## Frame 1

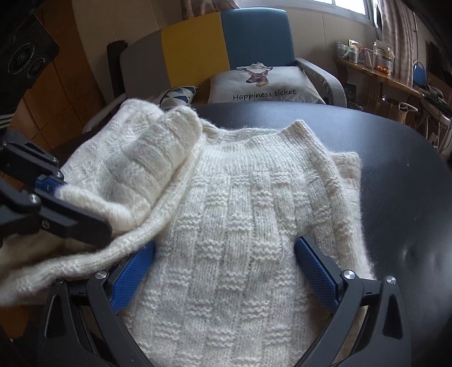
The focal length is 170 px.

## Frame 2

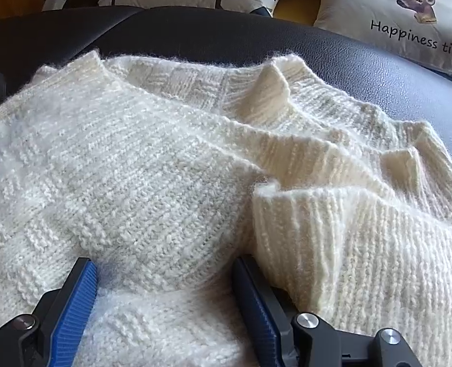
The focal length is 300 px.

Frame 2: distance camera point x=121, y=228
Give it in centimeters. 12.4
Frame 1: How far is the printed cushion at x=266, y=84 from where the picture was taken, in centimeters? 64.4
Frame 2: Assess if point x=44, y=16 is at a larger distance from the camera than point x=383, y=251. yes
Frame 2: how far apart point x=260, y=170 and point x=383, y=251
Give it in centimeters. 6.9
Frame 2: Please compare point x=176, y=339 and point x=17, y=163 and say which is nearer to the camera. point x=176, y=339
